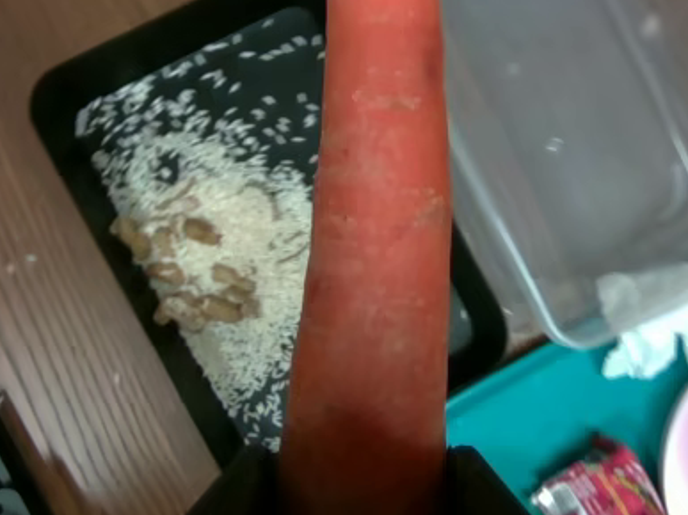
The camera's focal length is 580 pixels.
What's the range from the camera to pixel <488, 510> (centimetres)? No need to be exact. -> 7
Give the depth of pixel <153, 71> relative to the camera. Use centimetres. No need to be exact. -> 37
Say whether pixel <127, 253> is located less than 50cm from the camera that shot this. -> Yes.
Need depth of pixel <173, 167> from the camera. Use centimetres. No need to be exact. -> 36
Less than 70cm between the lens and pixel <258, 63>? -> Yes.
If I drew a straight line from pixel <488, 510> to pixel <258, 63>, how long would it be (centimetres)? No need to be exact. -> 35
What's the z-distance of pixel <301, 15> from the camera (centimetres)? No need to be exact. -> 37
